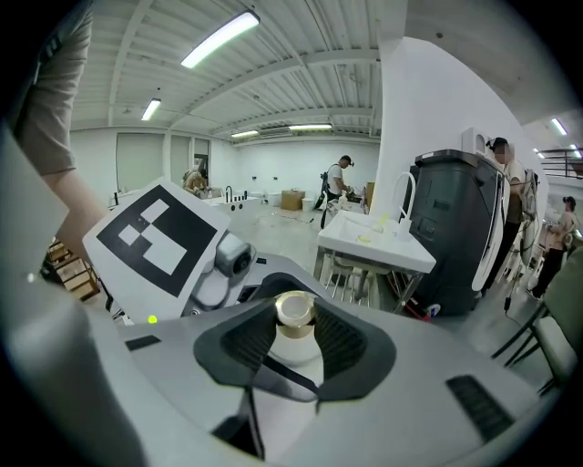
In terms of distance to the camera, which is greater: the point at (208, 136) or the point at (232, 202)?

the point at (208, 136)

How far is the point at (208, 136) away from the point at (302, 191)?

about 4.42 m

How far from the point at (399, 169) is the point at (199, 255)?

about 1.32 m

What is the true 3D distance from the point at (207, 130) to the point at (232, 202)?

about 4.28 m

Of the point at (199, 255) and the point at (302, 191), is the latter farther from the camera? (yes/no)

yes

Depth estimate for the point at (207, 130), please.

about 4.03 m

Determine whether the point at (345, 110) is positioned farther from the camera than the point at (399, 169). (yes/no)

yes

